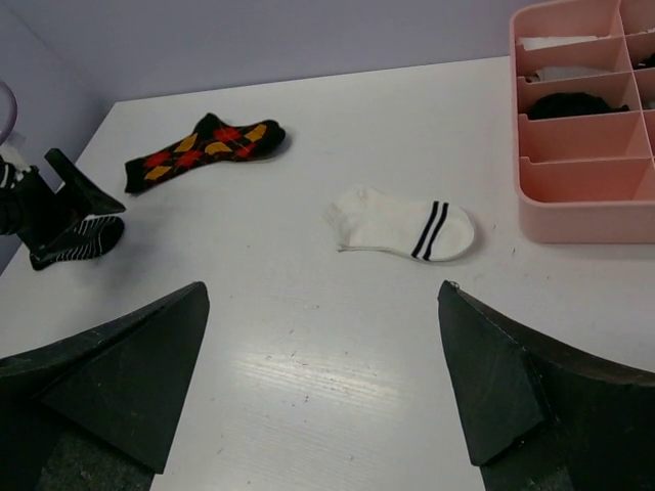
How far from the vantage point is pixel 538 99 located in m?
0.47

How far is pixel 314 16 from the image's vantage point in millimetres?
605

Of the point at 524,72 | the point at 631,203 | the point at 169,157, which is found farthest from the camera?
the point at 169,157

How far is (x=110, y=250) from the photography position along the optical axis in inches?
25.43

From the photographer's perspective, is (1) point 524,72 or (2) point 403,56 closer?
(1) point 524,72

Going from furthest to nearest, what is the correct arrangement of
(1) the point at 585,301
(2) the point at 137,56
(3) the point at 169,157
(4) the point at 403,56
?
(2) the point at 137,56 > (3) the point at 169,157 > (4) the point at 403,56 > (1) the point at 585,301

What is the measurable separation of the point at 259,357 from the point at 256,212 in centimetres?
21.4

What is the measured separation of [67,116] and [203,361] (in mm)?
688

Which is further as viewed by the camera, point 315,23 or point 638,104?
point 315,23

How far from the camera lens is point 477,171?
1.630 feet

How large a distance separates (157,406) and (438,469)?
32.4 cm

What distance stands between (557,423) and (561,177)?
415 mm

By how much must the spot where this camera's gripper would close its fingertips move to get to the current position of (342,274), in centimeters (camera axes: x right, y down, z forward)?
(1.3, 1.9, 33.7)

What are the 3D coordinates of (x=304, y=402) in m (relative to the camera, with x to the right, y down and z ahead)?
(-0.033, 0.168, 0.424)

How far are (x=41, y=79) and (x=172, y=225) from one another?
0.48m

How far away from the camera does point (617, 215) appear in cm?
36.2

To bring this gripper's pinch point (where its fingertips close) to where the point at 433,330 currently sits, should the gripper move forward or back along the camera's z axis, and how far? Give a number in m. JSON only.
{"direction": "forward", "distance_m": 0.269}

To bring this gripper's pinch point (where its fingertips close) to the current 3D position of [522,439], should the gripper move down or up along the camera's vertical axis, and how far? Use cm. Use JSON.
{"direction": "down", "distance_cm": 2.2}

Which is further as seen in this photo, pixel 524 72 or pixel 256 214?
pixel 256 214

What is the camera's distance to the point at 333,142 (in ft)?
1.98

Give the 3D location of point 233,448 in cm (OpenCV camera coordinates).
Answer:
(-10.8, 21.8, 42.3)

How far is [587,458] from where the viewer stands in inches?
2.46

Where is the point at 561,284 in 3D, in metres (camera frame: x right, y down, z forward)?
(0.226, 0.041, 0.399)

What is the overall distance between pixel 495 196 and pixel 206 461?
0.44 metres

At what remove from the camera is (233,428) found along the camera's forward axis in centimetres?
43.4

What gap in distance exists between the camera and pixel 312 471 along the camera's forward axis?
1.272 feet

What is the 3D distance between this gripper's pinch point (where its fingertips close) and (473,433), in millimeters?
67
